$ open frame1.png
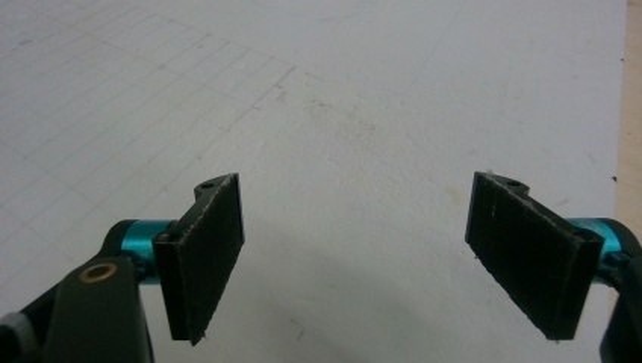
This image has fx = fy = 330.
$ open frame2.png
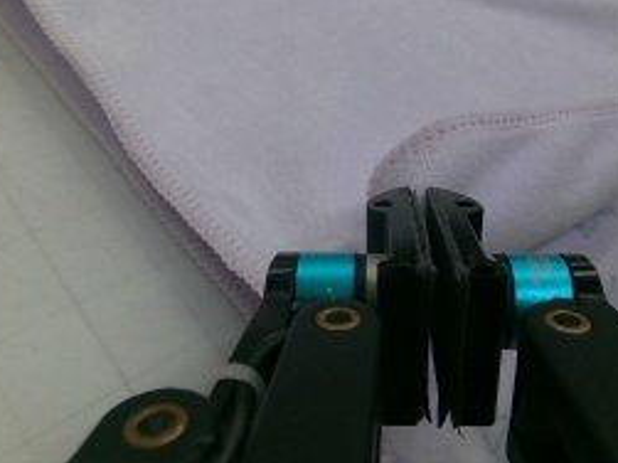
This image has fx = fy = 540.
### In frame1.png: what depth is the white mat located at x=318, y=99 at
About 8.1 inches.

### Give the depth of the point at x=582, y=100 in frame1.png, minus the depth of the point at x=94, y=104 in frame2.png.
1.8 inches.

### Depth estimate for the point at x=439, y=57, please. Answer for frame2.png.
About 8.2 inches.

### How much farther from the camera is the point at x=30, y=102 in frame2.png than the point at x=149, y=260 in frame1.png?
3.9 inches.

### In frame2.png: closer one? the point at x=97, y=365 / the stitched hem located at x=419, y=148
The point at x=97, y=365.

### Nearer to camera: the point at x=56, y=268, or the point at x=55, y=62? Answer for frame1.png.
The point at x=56, y=268.

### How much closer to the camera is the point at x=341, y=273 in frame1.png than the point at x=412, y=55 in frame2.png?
2.6 inches.

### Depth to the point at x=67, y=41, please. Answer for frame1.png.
About 9.5 inches.

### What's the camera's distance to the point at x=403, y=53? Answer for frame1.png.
About 9.4 inches.

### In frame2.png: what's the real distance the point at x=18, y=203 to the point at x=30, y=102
About 1.6 inches.

